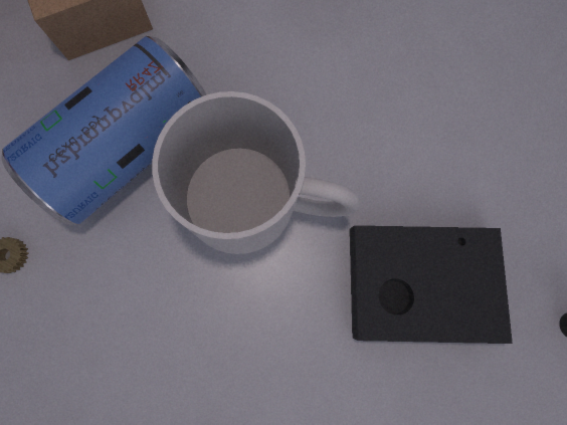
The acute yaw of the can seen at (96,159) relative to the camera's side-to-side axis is 43 degrees.
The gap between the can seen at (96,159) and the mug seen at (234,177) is 0.5 inches.
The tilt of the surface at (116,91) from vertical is 88 degrees.
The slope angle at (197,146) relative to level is 90 degrees.
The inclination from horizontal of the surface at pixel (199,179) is 1 degree.
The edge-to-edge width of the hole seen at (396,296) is 0.9 inches.
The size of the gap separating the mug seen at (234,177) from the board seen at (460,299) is 0.7 inches.
